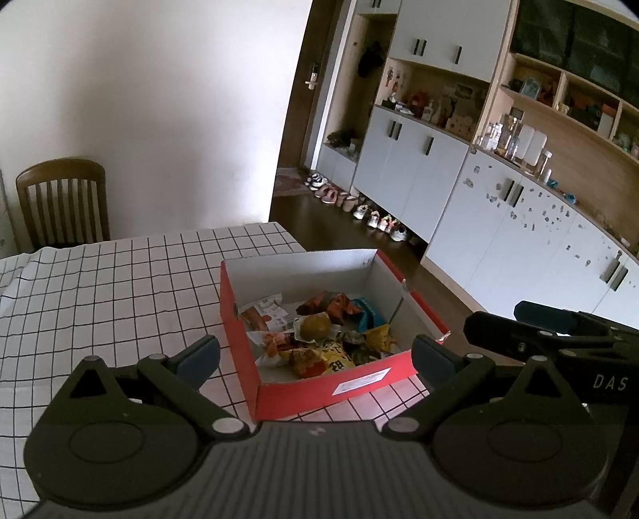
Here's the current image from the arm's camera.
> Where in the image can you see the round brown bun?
x=316, y=326
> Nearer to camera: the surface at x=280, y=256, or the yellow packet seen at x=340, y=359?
the yellow packet seen at x=340, y=359
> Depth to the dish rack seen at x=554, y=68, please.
I don't see the dish rack anywhere in the frame.
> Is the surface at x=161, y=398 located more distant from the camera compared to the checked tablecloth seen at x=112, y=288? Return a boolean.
false
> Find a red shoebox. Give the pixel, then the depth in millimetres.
x=320, y=389, 327 millimeters
